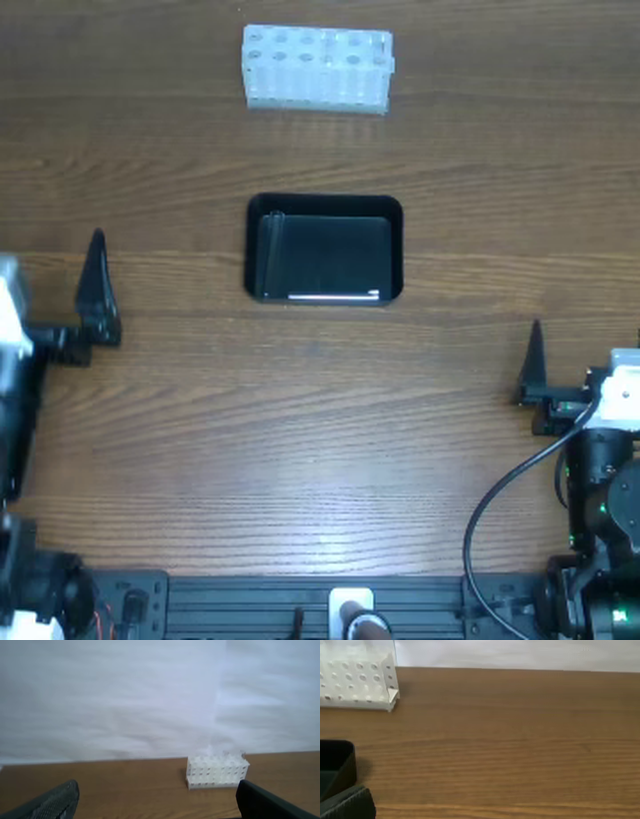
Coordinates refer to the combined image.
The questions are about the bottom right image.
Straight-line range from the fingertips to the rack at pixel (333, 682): 44.4 cm.
